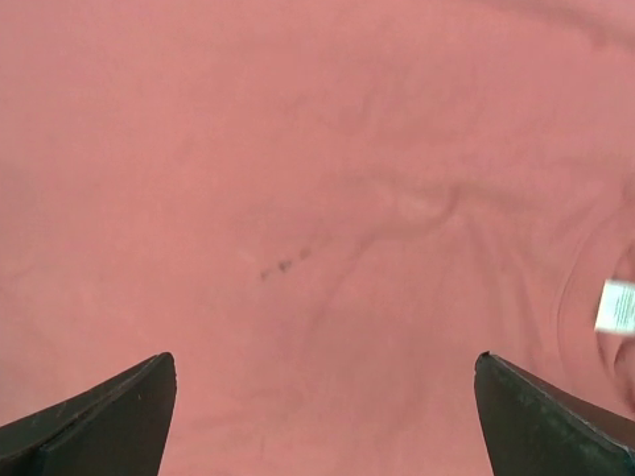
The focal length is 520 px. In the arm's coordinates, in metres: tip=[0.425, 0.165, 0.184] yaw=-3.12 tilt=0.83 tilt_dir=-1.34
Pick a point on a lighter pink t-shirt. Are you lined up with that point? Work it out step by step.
Lighter pink t-shirt: at (334, 190)
Where the gripper would land if lowered straight down: (390, 314)
Gap right in the picture ≈ -0.033 m
Gap up in the picture ≈ 0.074 m
Picture right, in the arm's axes = (cos(yaw), sin(yaw)) = (cos(-3.12), sin(-3.12)) = (-1.000, -0.022)
Picture up, in the arm's axes = (-sin(yaw), cos(yaw)) = (0.022, -1.000)
Move = gap right × picture right + gap up × picture up = -0.033 × (-1.000, -0.022) + 0.074 × (0.022, -1.000) = (0.035, -0.073) m
Goal = tip + move = (0.425, 0.165) + (0.035, -0.073) = (0.460, 0.092) m
Length of the move = √(0.035² + (-0.073)²) = 0.081 m
Lined up (within 0.02 m)? 0.081 ≥ 0.02, so no
